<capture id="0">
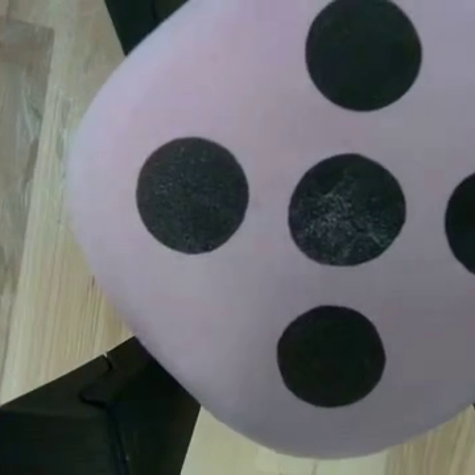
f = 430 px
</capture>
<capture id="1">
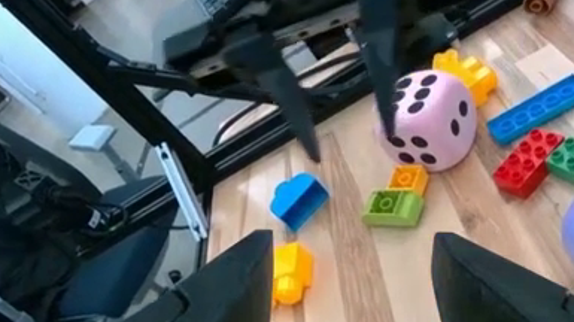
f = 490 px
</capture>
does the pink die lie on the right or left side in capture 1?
right
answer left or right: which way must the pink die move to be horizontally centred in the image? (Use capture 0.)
left
